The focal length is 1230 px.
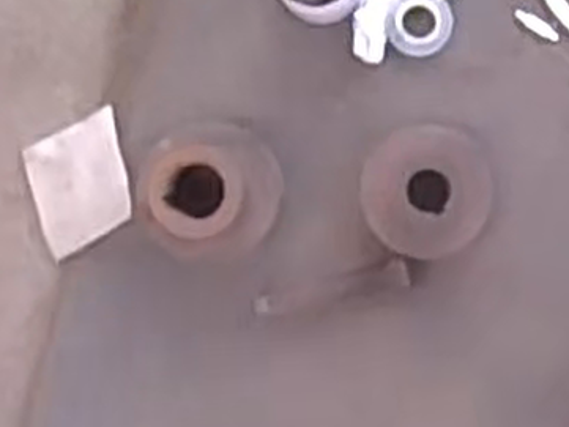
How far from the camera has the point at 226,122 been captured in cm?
118.2

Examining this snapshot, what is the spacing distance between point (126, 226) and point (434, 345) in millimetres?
308

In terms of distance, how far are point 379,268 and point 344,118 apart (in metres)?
0.146

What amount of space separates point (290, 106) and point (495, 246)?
237 millimetres

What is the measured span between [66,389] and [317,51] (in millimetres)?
388

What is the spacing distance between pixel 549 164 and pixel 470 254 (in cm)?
11.5

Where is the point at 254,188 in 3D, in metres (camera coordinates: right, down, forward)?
(-0.025, -0.023, 1.135)

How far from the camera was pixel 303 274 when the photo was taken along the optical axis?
1179mm

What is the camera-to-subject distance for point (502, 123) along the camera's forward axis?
1.166 m

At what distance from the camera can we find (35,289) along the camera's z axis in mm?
1211

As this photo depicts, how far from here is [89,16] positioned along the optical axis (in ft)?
3.959

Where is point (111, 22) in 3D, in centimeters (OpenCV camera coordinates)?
(-16.1, -18.1, 120.6)

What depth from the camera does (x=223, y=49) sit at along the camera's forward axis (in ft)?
3.909

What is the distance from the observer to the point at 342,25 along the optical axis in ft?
3.808

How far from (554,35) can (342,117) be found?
0.217 metres

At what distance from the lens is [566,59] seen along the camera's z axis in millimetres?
1154

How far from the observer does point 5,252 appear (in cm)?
121.4

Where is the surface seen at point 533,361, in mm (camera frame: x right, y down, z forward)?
(238, 144, 1177)
